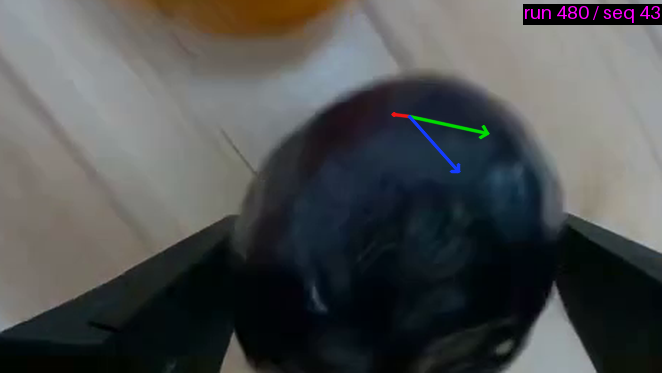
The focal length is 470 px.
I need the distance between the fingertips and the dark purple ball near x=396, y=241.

Looks like 3.3 centimetres.

